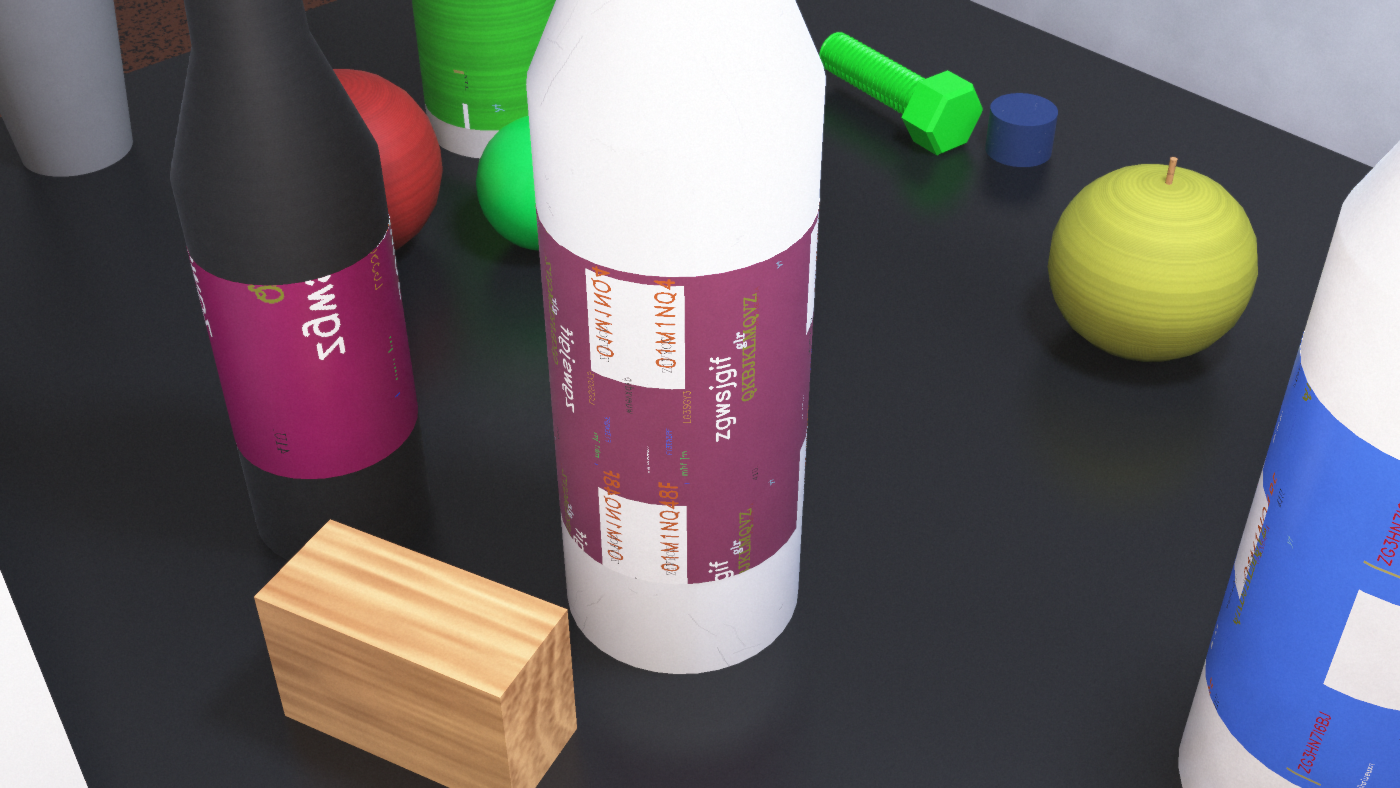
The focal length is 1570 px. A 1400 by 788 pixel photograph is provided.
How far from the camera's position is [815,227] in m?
0.417

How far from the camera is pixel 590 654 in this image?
0.494 m

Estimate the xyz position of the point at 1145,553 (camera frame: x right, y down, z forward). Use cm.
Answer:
(15.0, 5.4, 52.8)

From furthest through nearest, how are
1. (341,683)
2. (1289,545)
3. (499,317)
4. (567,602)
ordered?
(499,317), (567,602), (341,683), (1289,545)

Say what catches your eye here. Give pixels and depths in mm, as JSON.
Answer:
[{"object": "cylinder", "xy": [1021, 129], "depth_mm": 709}, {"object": "block", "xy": [420, 661], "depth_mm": 424}]

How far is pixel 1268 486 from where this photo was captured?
386 millimetres

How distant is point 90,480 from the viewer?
1.830 ft

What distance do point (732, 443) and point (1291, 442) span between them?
0.144 m

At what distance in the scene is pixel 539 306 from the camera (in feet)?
2.094

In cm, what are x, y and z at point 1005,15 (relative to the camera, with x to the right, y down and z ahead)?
(16.4, -20.3, 84.2)

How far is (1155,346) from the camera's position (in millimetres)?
579

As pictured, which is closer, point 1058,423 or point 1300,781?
point 1300,781

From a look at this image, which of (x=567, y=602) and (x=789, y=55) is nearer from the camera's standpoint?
(x=789, y=55)

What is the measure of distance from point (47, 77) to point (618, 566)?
0.386 meters

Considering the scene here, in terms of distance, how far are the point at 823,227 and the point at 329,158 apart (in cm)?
28.9

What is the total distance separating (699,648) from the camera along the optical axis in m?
0.481

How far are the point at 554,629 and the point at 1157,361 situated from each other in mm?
279

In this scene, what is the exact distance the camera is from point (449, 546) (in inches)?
20.93
